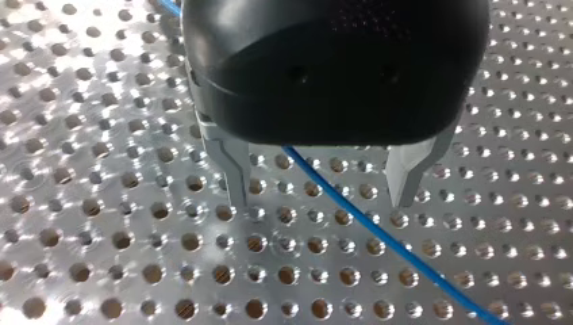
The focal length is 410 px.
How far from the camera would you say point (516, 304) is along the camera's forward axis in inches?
7.70

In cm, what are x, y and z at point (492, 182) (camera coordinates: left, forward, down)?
(-10.9, 22.3, 0.4)

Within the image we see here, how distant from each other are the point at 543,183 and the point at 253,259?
0.550ft

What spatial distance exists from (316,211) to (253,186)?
3.3 centimetres

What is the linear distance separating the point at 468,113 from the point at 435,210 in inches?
2.76

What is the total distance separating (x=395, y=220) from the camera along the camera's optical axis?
20.6 cm

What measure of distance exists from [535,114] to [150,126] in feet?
0.739

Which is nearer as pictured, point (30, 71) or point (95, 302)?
point (95, 302)

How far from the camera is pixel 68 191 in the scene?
0.590 ft

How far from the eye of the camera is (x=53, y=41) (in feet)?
0.693

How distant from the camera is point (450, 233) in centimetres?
20.5

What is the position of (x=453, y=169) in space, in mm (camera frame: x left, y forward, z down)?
(-88, 222, -3)

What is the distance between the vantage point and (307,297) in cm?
17.9

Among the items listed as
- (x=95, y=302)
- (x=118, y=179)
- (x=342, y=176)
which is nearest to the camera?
(x=95, y=302)

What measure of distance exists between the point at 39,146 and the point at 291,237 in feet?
0.397

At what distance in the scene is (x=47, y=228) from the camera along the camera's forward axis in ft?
0.564

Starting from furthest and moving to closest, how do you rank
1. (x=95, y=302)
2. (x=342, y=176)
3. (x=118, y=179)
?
(x=342, y=176) > (x=118, y=179) > (x=95, y=302)

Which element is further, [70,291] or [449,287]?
[449,287]

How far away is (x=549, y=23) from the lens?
0.293 m

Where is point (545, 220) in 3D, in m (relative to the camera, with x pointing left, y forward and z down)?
(-0.135, 0.219, 0.024)

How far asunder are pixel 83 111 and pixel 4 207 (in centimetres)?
5.5

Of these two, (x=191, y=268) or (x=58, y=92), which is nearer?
(x=191, y=268)

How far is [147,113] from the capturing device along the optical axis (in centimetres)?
20.3
